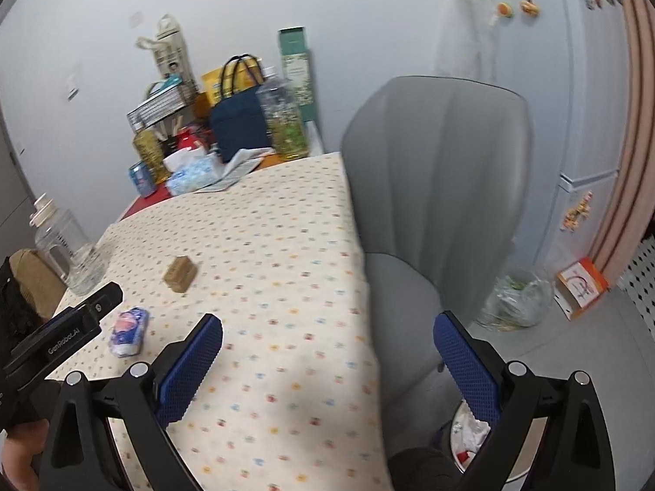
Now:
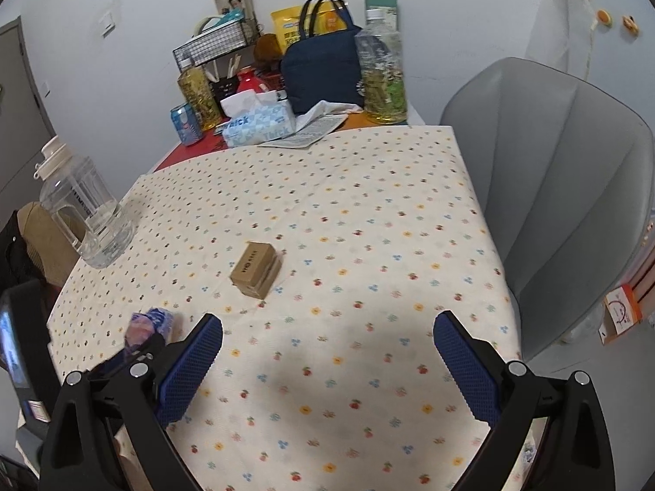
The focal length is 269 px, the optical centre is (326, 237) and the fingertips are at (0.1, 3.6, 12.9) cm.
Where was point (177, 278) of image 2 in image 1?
[136, 291]
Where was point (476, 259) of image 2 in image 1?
[328, 248]
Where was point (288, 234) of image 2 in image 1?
[205, 251]
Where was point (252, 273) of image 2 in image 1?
[175, 274]
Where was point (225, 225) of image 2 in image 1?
[167, 252]
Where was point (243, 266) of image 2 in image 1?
[170, 271]
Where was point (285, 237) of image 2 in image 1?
[202, 253]
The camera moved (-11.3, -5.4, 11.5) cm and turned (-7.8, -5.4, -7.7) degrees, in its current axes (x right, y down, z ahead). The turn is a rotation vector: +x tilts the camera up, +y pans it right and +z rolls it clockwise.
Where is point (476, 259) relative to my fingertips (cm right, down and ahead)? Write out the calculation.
In image 1: (328, 248)
Lens distortion: too large to triangulate
Depth ≈ 23.7 cm
Right of the camera ≈ 15.0 cm
Down from the camera ≈ 2.2 cm
From the fingertips = (right, down, depth) - fingertips = (15.0, 2.2, 23.7) - (0.1, 3.6, 12.9) = (14.9, -1.4, 10.8) cm
Between the fingers? no
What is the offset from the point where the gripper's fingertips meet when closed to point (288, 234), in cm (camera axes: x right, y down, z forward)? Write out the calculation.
In image 1: (205, 251)
Lens distortion: too large to triangulate
Depth ≈ 30.7 cm
Right of the camera = (x - centre x) * depth / focal length = (288 - 326) * 30.7 / 269 = -4.3 cm
Down from the camera = (y - centre y) * depth / focal length = (234 - 237) * 30.7 / 269 = -0.3 cm
From the fingertips = (right, down, depth) - fingertips = (-4.3, -0.3, 30.7) - (0.1, 3.6, 12.9) = (-4.4, -3.9, 17.8) cm
Between the fingers? no
